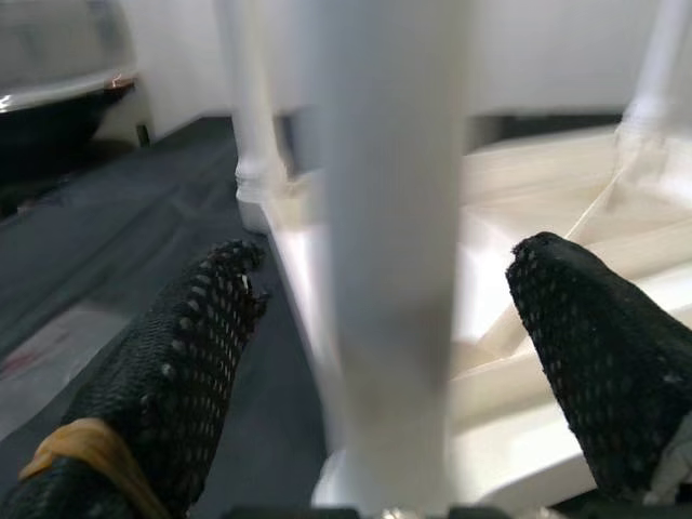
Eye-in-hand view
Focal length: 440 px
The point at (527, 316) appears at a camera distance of 93 millimetres.
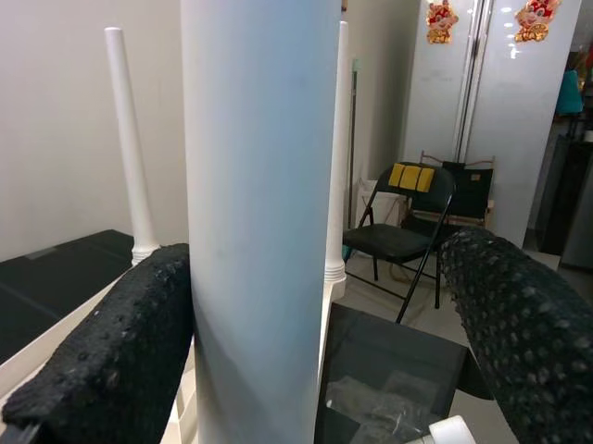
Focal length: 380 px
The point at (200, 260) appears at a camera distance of 79 millimetres.
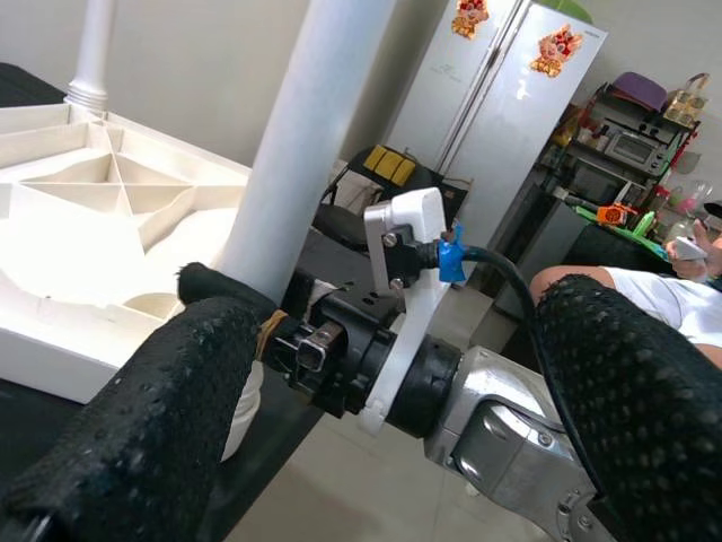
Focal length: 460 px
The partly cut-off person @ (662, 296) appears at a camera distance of 1045 millimetres.
